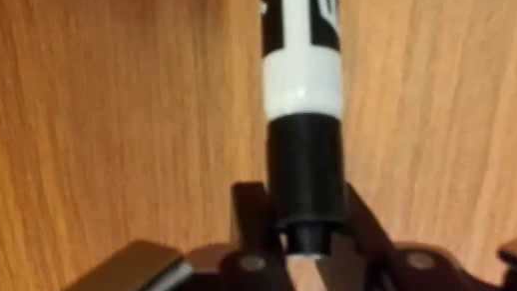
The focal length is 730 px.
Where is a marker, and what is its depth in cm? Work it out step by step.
Pixel: (306, 98)
Endpoints: (262, 21), (338, 18)
Apparent size = √((338 − 262)² + (21 − 18)²) = 76 px
True size ≈ 1.6 cm
Depth = focal length × true size / apparent size = 730 × 1.6 / 76 = 15.4 cm
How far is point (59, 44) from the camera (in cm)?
23.5
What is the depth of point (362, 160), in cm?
25.4
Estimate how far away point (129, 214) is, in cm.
26.9
